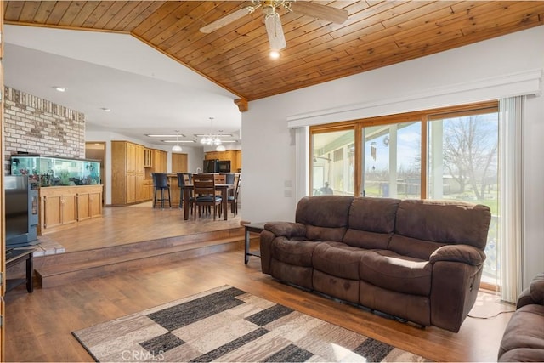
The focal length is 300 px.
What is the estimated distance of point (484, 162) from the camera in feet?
10.9

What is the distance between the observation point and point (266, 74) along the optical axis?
15.0ft

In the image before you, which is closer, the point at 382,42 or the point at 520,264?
the point at 520,264

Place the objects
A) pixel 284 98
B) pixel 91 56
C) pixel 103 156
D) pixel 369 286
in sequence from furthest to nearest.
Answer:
pixel 103 156 > pixel 284 98 > pixel 91 56 > pixel 369 286

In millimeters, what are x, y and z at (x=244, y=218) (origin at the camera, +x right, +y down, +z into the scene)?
(-522, 691, 5652)

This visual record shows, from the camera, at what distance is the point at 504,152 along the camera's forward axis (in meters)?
2.96

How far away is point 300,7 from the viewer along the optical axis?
2328mm

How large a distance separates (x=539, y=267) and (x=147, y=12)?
4900 millimetres

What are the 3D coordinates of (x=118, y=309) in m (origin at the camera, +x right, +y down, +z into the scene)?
(-1.38, 1.15, 2.69)

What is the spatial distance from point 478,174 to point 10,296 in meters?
5.06

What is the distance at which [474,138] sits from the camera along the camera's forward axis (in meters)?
3.37

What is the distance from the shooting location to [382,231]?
10.5ft

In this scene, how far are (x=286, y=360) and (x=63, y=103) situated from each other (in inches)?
258

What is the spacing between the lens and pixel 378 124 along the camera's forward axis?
409 centimetres

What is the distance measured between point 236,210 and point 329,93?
394 cm

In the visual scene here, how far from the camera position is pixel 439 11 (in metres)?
2.83

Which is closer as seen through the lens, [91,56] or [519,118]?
[519,118]

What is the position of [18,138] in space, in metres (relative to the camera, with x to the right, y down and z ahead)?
(-4.36, -0.73, 5.14)

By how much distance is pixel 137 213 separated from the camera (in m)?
7.37

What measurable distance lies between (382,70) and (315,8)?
1819 millimetres

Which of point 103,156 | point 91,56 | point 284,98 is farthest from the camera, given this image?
point 103,156

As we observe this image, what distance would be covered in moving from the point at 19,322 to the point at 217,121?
6105 millimetres

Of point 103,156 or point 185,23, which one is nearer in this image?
point 185,23
